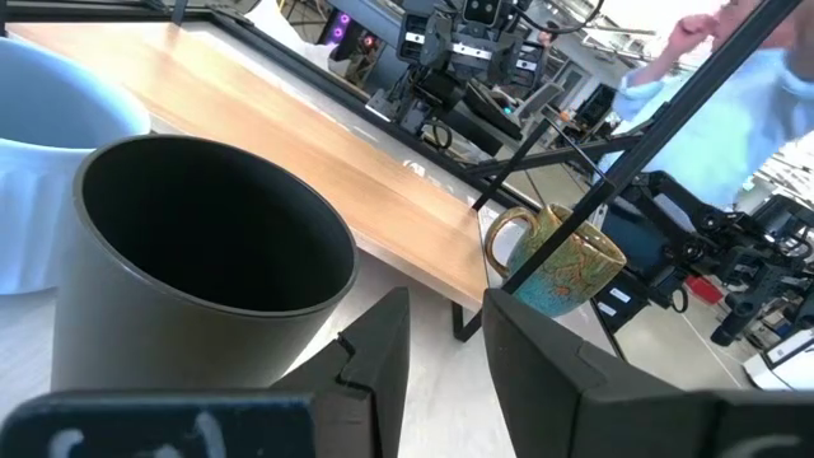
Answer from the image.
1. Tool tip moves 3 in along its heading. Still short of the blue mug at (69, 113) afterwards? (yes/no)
yes
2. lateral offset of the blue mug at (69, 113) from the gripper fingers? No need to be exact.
7 in left
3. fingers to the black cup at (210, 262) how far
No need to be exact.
4 in
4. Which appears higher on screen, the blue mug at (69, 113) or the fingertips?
the blue mug at (69, 113)
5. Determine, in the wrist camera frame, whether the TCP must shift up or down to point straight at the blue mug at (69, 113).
up
